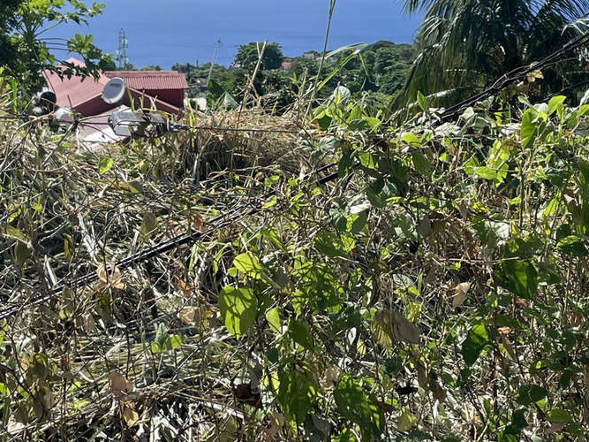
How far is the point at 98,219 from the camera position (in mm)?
2378

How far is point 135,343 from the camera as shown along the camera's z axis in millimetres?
1901

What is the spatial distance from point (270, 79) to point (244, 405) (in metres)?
3.45

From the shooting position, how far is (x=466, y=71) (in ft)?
34.4

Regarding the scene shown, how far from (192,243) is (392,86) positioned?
14.6 metres

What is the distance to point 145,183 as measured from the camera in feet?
6.43

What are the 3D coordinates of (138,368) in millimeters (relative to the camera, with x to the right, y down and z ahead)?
(-389, 367, 1850)

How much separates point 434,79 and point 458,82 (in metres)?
0.45

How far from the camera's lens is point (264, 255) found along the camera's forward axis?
55.1 inches

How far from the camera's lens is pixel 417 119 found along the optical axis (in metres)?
1.53

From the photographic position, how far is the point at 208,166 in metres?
3.35

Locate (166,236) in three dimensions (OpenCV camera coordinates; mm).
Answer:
(-311, 36, 1779)

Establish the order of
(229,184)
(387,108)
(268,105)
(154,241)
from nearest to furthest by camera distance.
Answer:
(387,108) → (154,241) → (229,184) → (268,105)

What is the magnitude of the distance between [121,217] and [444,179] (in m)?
1.15

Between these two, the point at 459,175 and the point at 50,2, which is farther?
the point at 50,2

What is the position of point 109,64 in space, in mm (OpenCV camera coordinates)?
(-3229, -2749, 12707)

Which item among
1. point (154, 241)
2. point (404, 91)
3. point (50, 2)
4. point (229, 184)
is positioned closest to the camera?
point (154, 241)

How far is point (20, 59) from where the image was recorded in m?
13.8

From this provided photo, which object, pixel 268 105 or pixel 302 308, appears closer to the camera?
pixel 302 308

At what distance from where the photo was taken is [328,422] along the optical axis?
4.60 ft

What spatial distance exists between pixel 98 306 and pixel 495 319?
31.5 inches

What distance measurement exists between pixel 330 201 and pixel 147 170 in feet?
4.72
